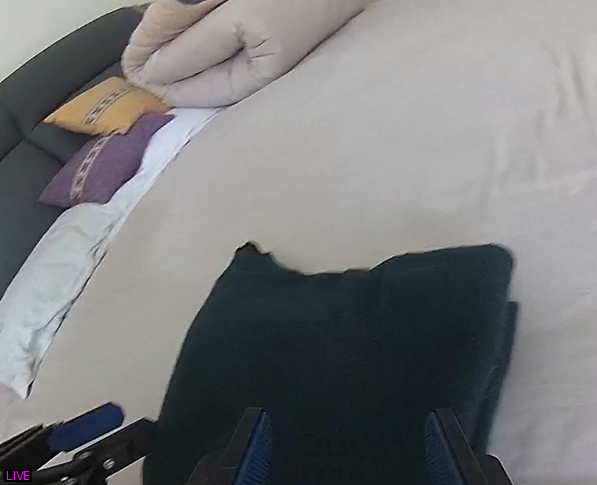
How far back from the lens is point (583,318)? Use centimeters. 19.0
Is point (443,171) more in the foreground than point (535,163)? No.
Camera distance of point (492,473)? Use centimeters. 7.7
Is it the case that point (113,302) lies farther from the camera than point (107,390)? Yes.
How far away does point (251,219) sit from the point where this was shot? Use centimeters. 51.2
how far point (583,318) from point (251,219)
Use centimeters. 39.3
